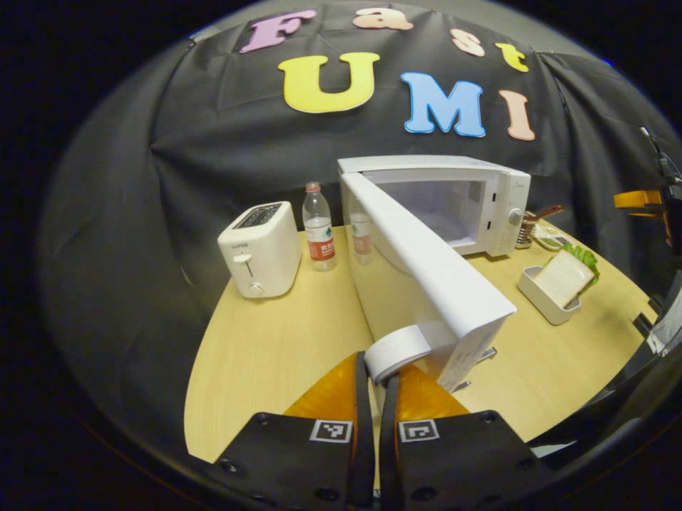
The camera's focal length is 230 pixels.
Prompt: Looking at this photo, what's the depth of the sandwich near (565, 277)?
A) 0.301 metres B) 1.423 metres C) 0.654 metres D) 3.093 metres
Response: A

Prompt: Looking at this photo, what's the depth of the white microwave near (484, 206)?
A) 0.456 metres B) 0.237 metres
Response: A

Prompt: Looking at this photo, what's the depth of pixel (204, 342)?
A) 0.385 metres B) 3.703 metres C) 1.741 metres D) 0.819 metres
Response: A

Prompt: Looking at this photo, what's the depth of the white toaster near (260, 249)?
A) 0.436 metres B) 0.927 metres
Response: A

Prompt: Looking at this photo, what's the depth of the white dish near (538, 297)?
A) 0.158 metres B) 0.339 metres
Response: B

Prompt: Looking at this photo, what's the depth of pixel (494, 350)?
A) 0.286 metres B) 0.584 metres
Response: A

